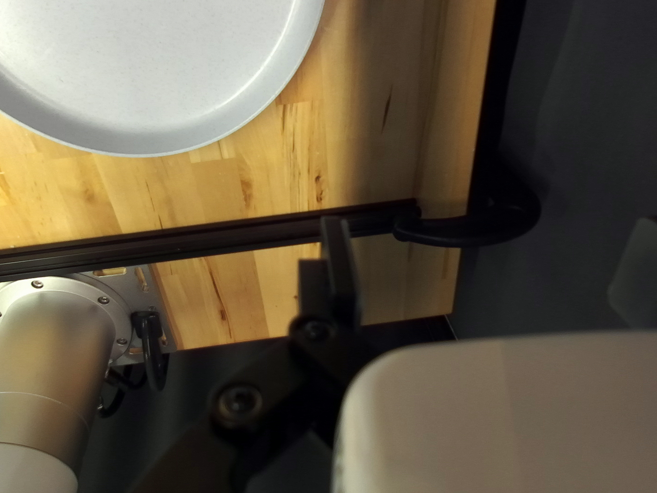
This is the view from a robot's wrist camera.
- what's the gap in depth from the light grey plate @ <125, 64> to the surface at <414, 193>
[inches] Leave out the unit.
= 4.1
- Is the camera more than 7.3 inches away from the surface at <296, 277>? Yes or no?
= yes
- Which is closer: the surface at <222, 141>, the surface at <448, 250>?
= surface at <222, 141>
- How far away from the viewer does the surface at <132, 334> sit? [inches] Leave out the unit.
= 18.0
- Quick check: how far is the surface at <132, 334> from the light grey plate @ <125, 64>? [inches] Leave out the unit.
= 10.2
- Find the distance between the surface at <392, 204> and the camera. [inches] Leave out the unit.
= 16.4
